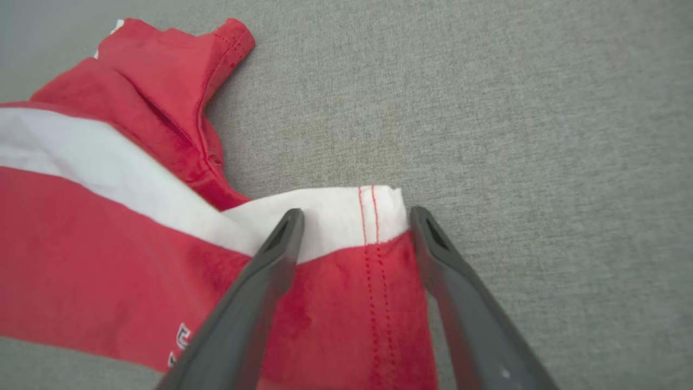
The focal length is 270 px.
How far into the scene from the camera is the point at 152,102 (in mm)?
142

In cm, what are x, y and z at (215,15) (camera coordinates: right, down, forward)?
(-10.0, -13.6, 19.9)

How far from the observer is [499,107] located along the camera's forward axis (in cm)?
11.7

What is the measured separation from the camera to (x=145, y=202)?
0.346 ft

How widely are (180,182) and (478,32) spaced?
156 mm

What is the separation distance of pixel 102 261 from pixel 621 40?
10.16 inches

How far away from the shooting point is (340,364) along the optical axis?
102mm

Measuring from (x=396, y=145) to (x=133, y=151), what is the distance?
112mm

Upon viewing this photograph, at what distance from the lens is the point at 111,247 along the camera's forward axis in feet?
0.40

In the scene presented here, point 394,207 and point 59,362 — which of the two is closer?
point 394,207

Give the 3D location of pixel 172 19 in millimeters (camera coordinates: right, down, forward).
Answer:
(-145, -146, 217)

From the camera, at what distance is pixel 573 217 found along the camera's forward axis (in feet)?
0.32

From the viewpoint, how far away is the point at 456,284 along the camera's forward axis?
72 mm

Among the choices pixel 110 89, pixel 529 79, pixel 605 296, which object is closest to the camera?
pixel 605 296

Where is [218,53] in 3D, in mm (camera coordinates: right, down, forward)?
(-75, -82, 155)

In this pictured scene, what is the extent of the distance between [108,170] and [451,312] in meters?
0.14

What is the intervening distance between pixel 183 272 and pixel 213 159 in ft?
0.19

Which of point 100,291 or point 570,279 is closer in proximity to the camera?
point 570,279

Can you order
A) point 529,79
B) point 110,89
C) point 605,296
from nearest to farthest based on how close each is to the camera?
point 605,296
point 529,79
point 110,89

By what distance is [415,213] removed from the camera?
103 millimetres

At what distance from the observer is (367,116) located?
0.13 m

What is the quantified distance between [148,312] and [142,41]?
0.20 m
